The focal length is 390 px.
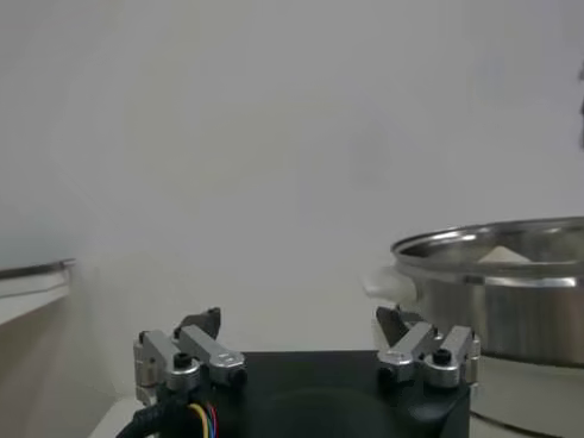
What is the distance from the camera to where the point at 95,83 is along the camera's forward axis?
62.3 cm

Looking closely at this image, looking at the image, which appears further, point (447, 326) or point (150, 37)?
point (150, 37)

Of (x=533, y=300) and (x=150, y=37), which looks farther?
(x=150, y=37)

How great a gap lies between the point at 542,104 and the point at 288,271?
1.699ft

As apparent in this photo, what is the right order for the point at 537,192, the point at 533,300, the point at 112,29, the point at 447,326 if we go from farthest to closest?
the point at 537,192 > the point at 112,29 > the point at 447,326 > the point at 533,300

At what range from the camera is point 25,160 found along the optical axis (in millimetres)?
623

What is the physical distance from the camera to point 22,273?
1.848ft

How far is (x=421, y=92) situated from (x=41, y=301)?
26.70 inches

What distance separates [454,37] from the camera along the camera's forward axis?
2.155 ft

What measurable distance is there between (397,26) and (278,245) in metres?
0.41

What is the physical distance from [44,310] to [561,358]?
0.70 metres

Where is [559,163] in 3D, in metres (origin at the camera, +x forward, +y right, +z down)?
(0.682, 0.460, -0.095)

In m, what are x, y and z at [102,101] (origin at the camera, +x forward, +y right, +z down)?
(0.625, -0.309, -0.190)

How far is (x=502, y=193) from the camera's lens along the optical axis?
67.9cm

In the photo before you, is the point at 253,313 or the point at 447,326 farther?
the point at 253,313

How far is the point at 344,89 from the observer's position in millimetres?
649

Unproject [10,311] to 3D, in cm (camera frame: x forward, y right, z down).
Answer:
(49.0, -36.7, 12.0)

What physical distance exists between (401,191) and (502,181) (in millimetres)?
177

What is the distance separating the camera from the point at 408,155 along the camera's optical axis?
2.177 feet

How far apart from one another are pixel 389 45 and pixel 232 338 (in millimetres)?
555

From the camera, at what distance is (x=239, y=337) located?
0.66 metres

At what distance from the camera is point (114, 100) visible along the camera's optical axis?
2.054ft

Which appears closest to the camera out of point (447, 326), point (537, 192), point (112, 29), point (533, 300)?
point (533, 300)
